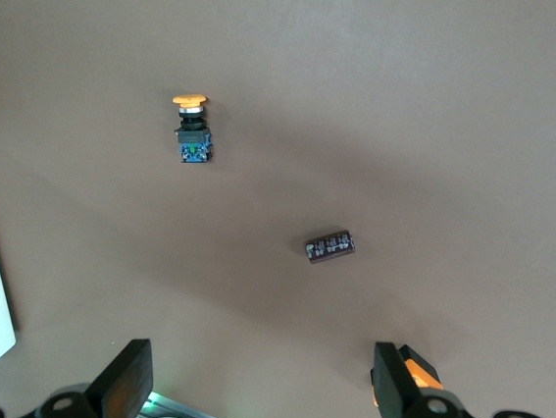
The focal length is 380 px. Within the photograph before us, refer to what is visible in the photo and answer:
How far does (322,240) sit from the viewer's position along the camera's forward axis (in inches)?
20.15

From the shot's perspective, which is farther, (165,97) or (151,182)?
(151,182)

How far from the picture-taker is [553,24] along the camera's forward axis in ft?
1.317

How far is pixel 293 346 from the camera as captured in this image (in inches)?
23.20

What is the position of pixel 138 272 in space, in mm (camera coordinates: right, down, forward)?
(-209, 95, 575)

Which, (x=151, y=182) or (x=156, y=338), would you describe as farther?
(x=156, y=338)

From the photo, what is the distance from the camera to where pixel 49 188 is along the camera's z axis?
1.789 feet

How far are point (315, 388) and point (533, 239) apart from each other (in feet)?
1.298

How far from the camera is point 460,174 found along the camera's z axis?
468mm

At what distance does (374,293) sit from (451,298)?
0.110 meters

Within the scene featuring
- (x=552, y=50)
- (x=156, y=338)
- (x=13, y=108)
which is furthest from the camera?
(x=156, y=338)

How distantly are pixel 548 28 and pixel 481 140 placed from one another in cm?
13.3

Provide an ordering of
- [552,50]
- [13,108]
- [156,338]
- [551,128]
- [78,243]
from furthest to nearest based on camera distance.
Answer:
[156,338] → [78,243] → [13,108] → [551,128] → [552,50]

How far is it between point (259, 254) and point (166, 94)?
244 millimetres

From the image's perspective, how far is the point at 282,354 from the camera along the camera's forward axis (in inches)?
23.50

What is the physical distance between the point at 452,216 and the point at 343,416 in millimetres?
386

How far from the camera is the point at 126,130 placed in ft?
1.649

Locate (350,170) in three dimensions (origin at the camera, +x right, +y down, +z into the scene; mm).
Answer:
(93, -49, 484)

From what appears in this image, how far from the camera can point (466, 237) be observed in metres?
0.495

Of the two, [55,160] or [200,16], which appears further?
[55,160]

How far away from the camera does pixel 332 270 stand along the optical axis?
1.755ft

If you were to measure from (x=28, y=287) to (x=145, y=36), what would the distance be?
0.435 m

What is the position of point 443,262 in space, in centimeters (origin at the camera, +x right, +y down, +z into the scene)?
(22.8, 7.4, 51.1)
